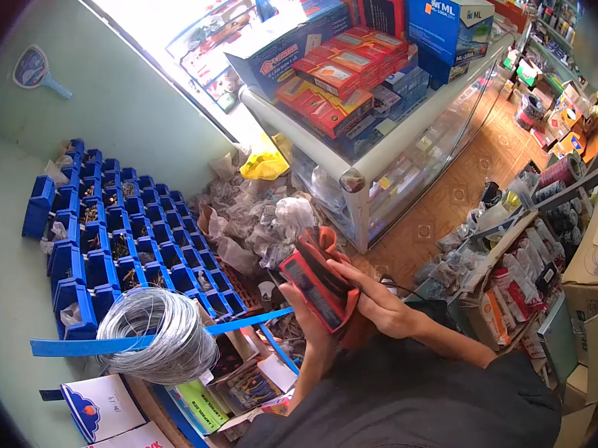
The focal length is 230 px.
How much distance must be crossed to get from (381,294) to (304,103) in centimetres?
33.9

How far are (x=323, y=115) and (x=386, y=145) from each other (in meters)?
0.12

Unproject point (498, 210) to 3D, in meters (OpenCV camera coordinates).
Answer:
(1.061, -0.080, 0.878)

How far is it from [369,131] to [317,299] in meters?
0.40

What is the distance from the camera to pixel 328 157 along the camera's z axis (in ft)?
1.22

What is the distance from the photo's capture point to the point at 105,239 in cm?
65.0

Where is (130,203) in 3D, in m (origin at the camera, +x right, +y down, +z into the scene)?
(-0.907, -0.117, 0.988)

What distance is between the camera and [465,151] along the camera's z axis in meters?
1.34

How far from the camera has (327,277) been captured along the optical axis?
27.3 cm

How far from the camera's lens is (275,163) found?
1.47m

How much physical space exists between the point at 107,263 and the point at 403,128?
94.4 cm

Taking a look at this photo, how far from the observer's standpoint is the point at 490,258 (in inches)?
20.20

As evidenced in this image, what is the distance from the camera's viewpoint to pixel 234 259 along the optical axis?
1428mm

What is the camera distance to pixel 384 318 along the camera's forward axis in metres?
0.25

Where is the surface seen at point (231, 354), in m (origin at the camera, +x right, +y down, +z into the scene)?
(-0.262, 0.496, 0.750)

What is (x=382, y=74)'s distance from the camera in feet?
1.17

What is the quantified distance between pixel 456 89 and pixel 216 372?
1.19 m

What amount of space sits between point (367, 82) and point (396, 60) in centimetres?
9.8
